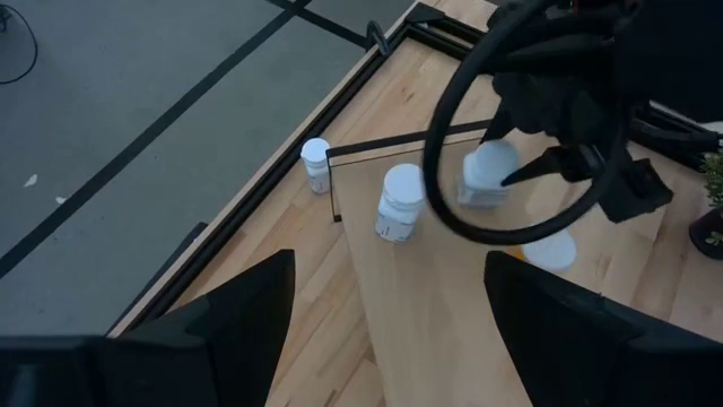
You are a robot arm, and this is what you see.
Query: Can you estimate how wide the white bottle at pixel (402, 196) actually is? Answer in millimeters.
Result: 36 mm
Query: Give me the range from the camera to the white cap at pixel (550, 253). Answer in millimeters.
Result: About 302 mm.
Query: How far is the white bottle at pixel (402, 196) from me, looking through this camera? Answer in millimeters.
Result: Its depth is about 308 mm.
